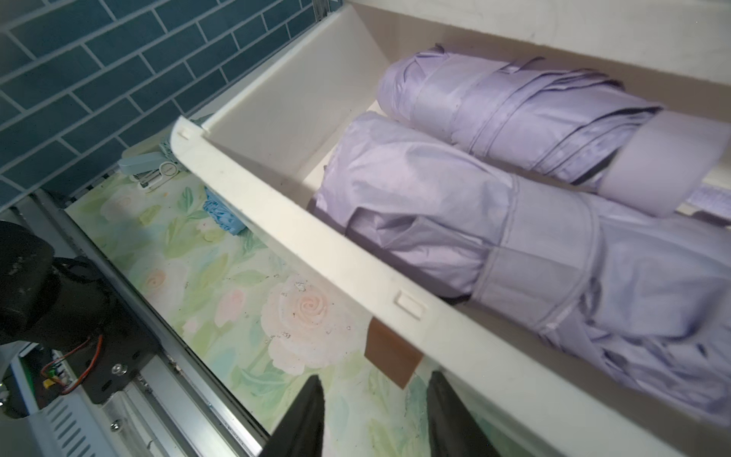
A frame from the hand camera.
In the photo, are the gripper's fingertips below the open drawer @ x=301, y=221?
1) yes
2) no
1) yes
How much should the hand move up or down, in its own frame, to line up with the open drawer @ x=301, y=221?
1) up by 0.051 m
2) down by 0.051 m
1) up by 0.051 m
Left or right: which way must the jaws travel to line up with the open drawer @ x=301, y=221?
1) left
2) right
1) left
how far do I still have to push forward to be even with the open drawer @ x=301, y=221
0.022 m
